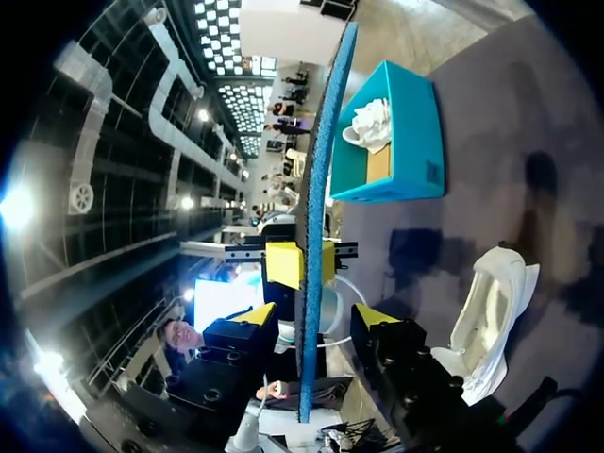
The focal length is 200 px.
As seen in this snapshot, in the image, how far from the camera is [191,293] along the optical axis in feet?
18.609

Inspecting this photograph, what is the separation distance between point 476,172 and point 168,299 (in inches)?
285.46

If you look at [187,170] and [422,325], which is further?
[187,170]

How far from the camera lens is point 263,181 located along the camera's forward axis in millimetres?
6777

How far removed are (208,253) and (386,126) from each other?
6732 millimetres

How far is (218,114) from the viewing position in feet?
20.059

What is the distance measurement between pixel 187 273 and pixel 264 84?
288.05 inches

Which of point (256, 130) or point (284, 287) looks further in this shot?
point (256, 130)

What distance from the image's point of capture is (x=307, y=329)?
86mm

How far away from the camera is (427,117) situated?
319mm

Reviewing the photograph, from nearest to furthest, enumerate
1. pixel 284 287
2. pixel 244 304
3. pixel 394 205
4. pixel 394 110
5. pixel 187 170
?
pixel 284 287, pixel 394 110, pixel 394 205, pixel 244 304, pixel 187 170

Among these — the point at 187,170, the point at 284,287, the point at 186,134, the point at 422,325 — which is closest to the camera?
the point at 284,287

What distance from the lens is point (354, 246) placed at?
213mm

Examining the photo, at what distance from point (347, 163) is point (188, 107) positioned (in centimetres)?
676.9

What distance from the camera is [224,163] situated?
6.874 metres

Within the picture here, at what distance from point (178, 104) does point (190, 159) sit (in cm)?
202.0

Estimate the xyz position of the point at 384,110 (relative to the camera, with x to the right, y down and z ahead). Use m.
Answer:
(0.172, -0.302, 0.408)

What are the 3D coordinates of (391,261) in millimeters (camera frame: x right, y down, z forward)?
(212, 83, 523)

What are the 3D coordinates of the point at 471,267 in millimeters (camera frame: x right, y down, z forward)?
(274, 62, 266)

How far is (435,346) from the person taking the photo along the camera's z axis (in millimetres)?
307

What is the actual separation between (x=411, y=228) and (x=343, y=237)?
472 mm

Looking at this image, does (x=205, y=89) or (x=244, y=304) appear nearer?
(x=244, y=304)

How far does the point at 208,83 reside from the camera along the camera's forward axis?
15.960ft
